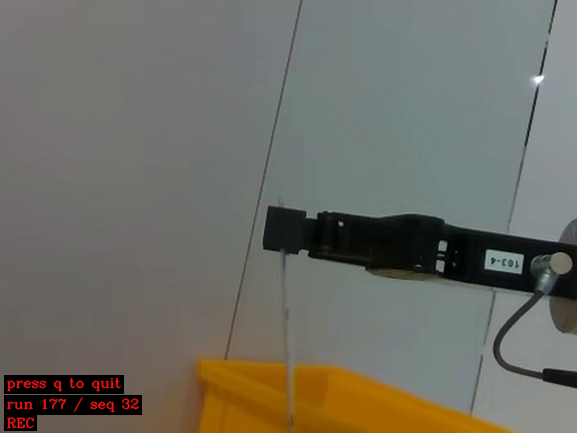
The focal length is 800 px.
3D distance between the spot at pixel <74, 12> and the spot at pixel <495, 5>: 48.1 centimeters.
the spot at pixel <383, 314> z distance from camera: 72.3 centimeters.
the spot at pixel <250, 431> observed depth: 50.8 centimeters.
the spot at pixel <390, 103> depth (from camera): 68.2 centimeters.
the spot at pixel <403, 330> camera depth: 75.3 centimeters.
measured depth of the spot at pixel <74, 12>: 44.7 centimeters.
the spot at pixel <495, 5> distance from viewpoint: 79.2 centimeters.
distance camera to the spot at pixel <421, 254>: 36.6 centimeters.
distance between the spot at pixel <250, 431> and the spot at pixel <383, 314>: 24.6 centimeters.
